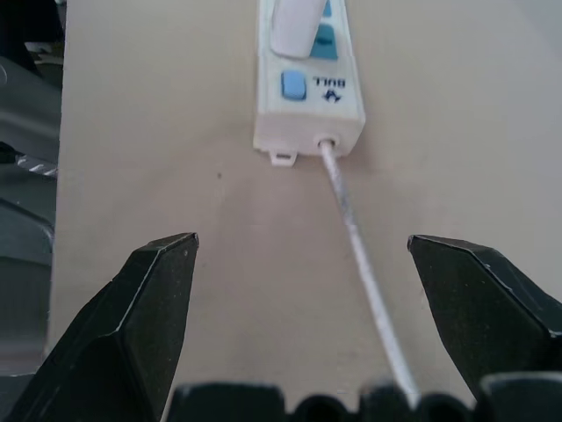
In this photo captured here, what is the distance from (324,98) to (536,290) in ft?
0.452

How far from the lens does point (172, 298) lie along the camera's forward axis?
0.082 m

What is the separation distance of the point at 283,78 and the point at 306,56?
2.4 centimetres

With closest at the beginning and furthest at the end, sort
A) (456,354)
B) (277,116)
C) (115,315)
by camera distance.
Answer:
(115,315), (456,354), (277,116)

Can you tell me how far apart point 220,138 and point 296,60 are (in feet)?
0.206

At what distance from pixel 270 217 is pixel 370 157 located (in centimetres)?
7.4

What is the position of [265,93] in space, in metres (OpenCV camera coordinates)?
(-0.005, -0.059, 0.175)

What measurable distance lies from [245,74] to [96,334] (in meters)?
0.213

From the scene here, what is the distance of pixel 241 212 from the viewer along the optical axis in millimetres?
192

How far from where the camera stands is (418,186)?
210 mm

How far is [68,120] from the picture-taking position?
0.639 feet

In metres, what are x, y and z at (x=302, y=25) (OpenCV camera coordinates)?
(0.013, -0.093, 0.173)

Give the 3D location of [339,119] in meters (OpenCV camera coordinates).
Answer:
(0.032, -0.047, 0.176)

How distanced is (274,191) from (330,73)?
0.236 feet

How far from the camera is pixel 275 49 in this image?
0.186m

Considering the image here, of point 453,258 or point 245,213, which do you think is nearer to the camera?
point 453,258

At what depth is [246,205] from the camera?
0.194 m

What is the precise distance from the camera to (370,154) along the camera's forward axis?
21.5cm

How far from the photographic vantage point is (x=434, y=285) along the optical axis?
0.092 metres

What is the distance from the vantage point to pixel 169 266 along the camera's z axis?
0.079 metres

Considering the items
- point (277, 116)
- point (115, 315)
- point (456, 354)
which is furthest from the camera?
point (277, 116)

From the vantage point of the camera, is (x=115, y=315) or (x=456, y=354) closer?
(x=115, y=315)

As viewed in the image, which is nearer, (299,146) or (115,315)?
(115,315)
